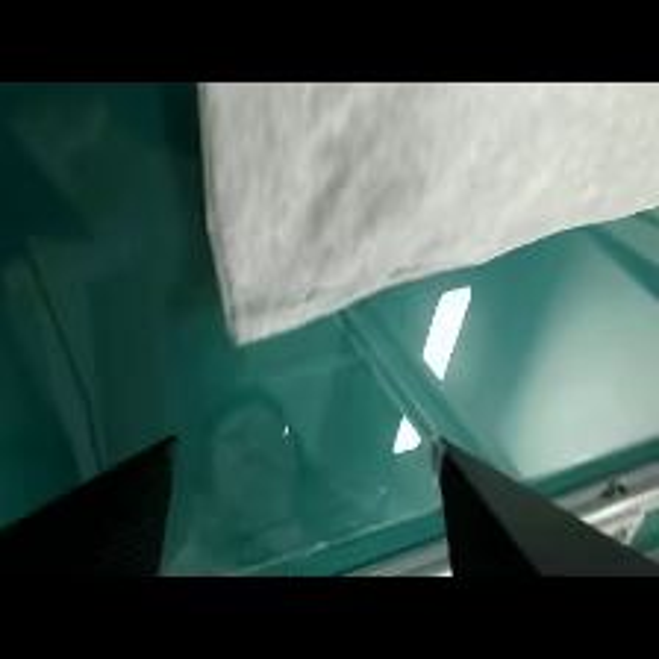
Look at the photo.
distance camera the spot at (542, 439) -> 35.7 centimeters, roughly.
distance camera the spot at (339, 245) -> 21.7 centimeters, roughly.
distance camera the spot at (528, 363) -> 30.6 centimeters, roughly.
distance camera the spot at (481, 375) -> 29.8 centimeters, roughly.
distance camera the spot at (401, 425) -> 30.0 centimeters, roughly.
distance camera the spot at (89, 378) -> 21.6 centimeters, roughly.
